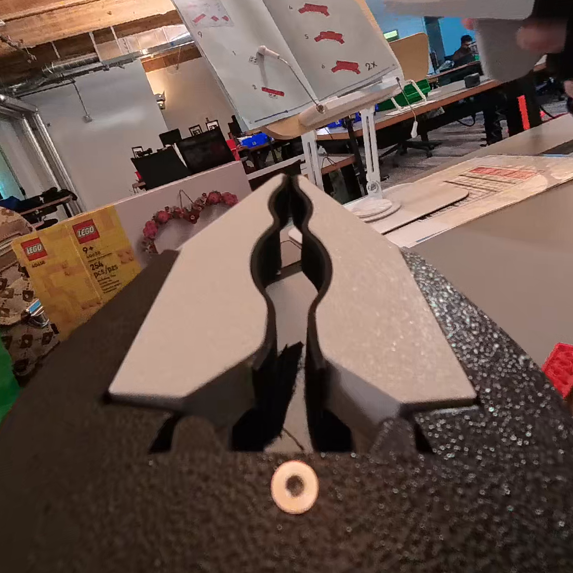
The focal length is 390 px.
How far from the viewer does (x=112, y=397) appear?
69 mm

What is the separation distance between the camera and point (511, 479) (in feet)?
0.196

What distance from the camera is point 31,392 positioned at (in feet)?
0.227

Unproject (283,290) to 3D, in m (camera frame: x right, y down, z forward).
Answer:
(-0.003, -0.002, 0.427)

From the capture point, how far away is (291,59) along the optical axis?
1.343ft

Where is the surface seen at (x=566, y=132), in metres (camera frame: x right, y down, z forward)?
(0.465, -0.261, 0.603)

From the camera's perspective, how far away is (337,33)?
1.413 ft

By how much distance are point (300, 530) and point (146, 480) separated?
0.067ft

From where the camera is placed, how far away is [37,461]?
0.061 m

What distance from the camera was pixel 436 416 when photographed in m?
0.066

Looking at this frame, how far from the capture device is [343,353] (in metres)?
0.074

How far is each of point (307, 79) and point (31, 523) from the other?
1.501 feet

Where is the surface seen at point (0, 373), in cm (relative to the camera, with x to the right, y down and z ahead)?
(-18.6, 5.2, 26.9)

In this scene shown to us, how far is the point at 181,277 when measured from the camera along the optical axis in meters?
0.089
